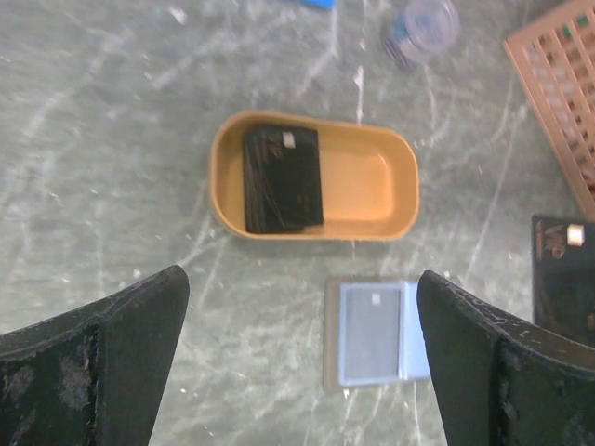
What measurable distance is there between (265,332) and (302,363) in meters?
0.047

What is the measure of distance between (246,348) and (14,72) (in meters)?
0.280

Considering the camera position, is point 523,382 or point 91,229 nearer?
point 523,382

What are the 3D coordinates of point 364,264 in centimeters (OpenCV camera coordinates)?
(6.7, 4.1, 39.6)

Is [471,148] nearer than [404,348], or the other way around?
[404,348]

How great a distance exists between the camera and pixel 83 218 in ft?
1.032

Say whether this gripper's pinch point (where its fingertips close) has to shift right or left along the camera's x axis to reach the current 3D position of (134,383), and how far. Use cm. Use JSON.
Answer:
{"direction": "left", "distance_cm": 4.5}

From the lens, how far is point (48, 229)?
1.004 feet

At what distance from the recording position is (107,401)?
0.094 meters

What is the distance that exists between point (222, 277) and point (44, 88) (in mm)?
199

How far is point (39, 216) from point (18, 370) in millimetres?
280

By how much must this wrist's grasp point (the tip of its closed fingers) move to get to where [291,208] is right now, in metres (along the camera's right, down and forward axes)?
(-0.006, -0.031, 0.193)

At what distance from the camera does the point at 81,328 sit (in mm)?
87

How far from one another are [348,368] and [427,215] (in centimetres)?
18.0

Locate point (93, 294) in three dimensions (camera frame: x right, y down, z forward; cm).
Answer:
(-15.6, 5.4, 31.3)

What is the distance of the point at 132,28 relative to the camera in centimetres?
33.6

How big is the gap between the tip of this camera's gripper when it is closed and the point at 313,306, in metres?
0.233

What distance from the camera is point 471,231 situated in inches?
17.57

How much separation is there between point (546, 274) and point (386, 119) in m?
0.240

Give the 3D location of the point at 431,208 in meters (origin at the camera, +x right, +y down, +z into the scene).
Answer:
(0.146, -0.016, 0.428)

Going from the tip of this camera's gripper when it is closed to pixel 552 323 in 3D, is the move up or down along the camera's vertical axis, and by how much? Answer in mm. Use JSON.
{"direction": "down", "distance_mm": 39}

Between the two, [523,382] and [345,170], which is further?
[345,170]

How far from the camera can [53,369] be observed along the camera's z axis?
7.5 centimetres

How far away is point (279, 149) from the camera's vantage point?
1.121ft

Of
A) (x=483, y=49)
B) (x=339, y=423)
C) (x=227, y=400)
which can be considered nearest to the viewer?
(x=227, y=400)

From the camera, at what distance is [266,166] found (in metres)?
0.337

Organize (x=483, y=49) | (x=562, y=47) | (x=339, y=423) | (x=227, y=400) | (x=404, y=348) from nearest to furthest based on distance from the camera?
(x=227, y=400), (x=339, y=423), (x=404, y=348), (x=562, y=47), (x=483, y=49)
